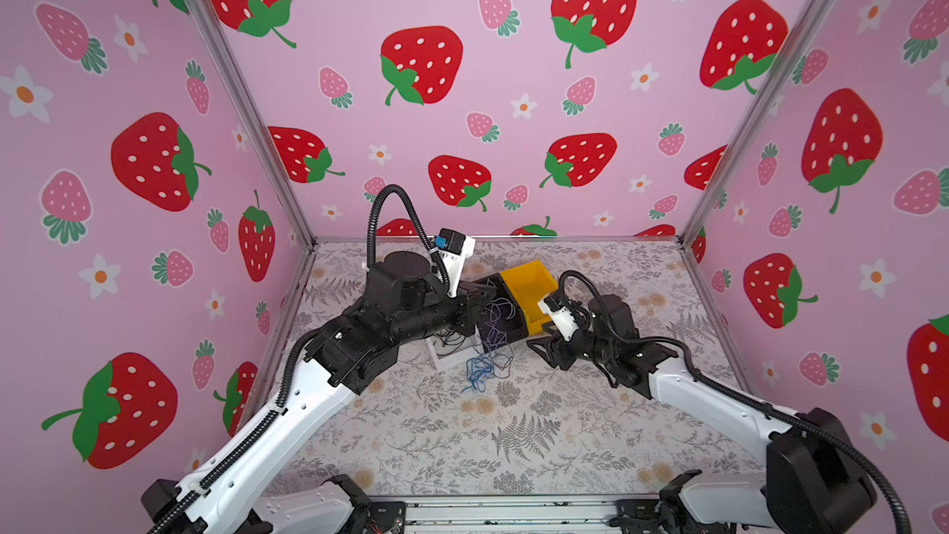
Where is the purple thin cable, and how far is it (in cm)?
(481, 310), 61.6 cm
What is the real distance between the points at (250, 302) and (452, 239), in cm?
69.7
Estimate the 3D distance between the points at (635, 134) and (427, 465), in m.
0.930
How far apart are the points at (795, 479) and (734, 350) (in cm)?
71.9
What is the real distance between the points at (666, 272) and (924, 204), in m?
0.582
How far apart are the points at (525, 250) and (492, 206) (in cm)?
16.8
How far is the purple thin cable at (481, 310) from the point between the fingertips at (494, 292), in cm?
4.6
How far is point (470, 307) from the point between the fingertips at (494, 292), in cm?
10.7
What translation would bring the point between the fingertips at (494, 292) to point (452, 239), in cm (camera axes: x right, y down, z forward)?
-6.3, -7.6, -9.9
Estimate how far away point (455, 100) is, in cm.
94.0
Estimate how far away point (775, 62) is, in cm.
86.9
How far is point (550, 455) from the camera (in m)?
0.836
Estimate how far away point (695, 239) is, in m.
1.240
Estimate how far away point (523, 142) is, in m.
1.023
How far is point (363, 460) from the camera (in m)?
0.828
